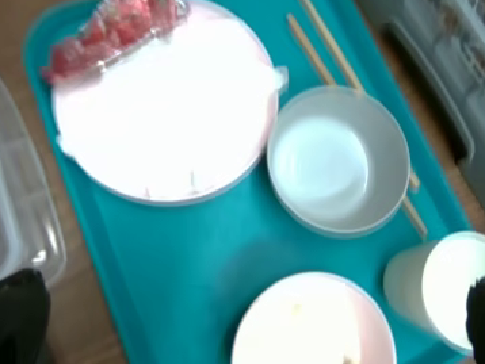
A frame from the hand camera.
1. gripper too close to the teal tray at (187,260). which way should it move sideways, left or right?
Right
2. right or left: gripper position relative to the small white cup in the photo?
Left
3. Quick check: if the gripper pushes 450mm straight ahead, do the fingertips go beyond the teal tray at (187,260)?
Yes
